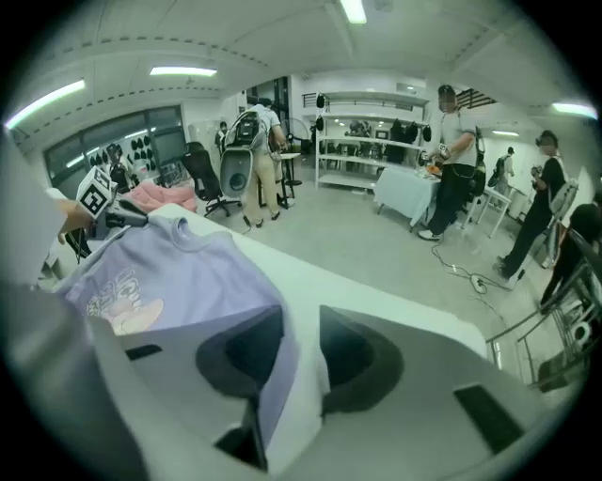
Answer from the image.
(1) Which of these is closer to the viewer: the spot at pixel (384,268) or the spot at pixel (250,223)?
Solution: the spot at pixel (384,268)
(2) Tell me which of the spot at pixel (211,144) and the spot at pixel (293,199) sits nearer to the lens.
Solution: the spot at pixel (293,199)
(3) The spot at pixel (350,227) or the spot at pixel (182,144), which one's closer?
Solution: the spot at pixel (350,227)
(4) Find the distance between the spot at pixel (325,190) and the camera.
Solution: approximately 9.1 feet
